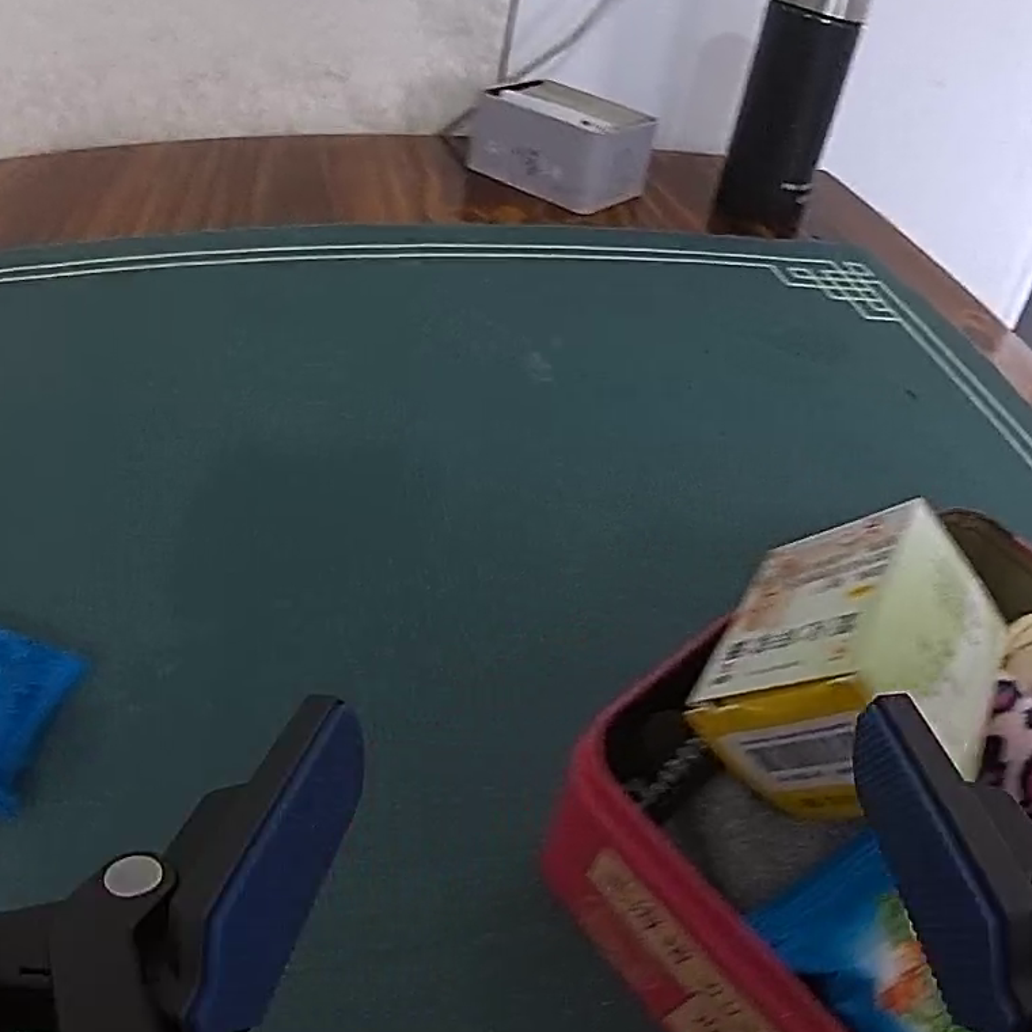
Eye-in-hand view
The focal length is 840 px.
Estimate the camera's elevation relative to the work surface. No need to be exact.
The camera is at 21 cm.
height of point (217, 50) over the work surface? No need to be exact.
It's 7 cm up.
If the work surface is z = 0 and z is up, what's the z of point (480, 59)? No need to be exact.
Its height is 6 cm.
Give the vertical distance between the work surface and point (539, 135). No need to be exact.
It's 4 cm up.
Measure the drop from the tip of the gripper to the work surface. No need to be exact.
The drop is 10 cm.
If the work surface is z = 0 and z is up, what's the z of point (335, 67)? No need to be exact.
Its height is 5 cm.
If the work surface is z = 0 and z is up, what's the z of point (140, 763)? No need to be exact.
It's 0 cm up.
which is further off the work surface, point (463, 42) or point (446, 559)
Point (463, 42) is higher.
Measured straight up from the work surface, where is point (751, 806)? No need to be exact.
Its height is 6 cm.
